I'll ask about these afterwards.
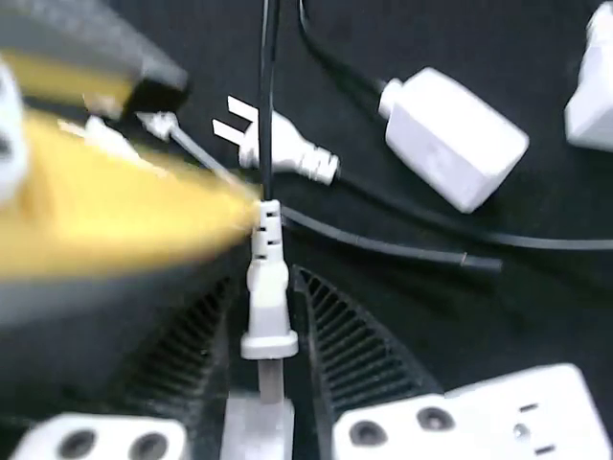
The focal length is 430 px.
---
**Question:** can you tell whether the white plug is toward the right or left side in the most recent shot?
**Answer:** Right

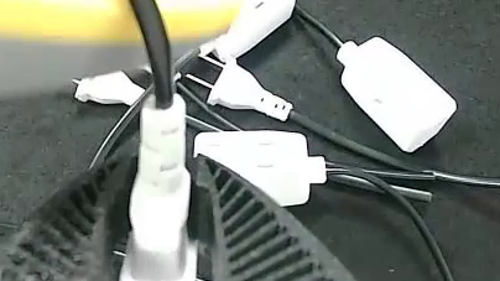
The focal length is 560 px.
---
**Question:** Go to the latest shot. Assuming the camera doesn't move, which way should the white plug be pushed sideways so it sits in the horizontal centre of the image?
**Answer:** Left

